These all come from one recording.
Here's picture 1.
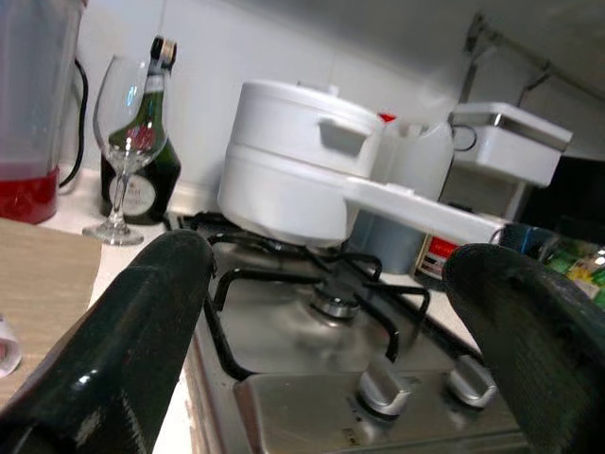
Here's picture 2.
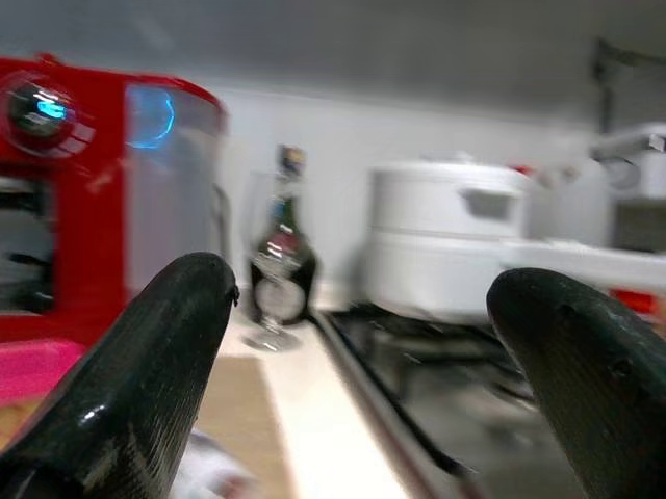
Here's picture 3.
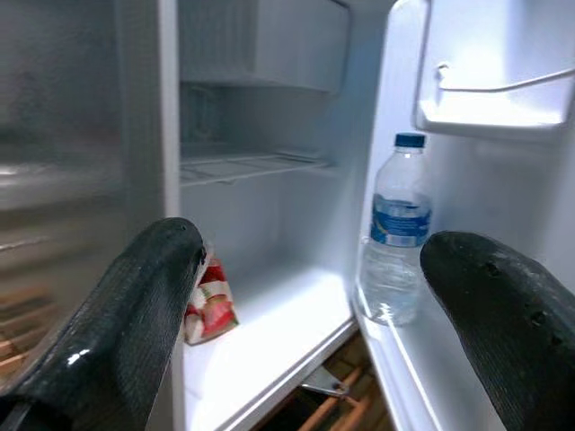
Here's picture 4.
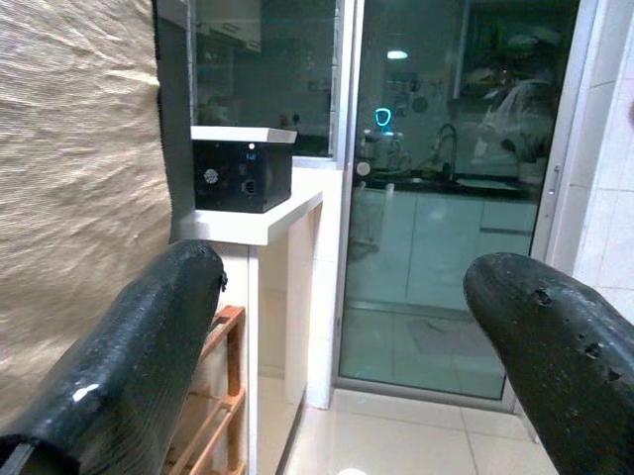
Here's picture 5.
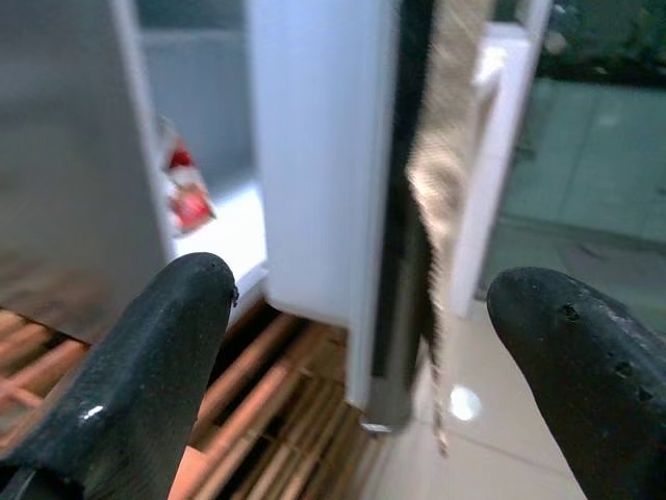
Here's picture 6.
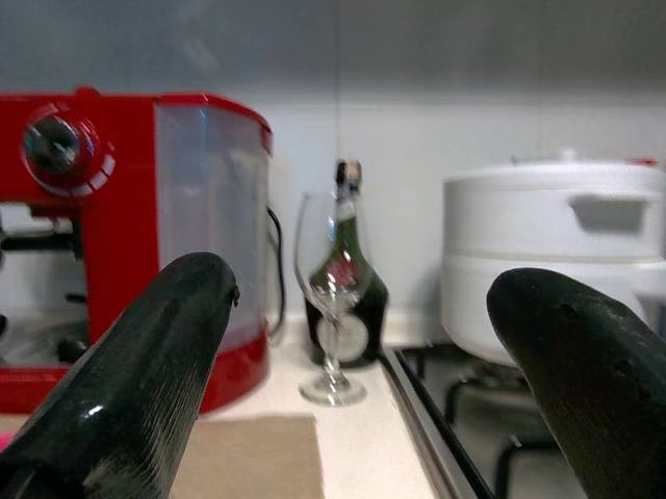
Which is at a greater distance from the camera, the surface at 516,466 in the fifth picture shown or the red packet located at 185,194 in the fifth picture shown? surface at 516,466 in the fifth picture shown
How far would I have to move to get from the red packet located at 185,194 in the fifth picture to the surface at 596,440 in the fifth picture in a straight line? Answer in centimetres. 40.7
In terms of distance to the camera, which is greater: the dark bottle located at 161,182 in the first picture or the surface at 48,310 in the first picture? dark bottle located at 161,182 in the first picture
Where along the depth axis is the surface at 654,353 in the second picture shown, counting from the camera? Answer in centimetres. 6.1
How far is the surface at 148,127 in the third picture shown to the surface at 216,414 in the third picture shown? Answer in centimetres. 25.9
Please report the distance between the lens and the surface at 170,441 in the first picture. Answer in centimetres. 18.6
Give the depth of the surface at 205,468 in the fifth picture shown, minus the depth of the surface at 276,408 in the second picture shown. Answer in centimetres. -6.4
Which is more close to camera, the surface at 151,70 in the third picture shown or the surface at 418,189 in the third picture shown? surface at 151,70 in the third picture shown
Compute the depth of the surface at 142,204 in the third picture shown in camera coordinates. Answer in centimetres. 21.1
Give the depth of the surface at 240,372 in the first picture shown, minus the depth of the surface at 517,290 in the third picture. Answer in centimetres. 16.5
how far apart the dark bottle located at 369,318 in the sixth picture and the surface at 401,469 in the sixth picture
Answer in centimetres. 19.0
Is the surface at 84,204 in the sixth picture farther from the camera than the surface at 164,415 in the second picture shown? yes
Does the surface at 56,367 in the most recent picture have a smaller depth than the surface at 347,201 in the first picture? yes
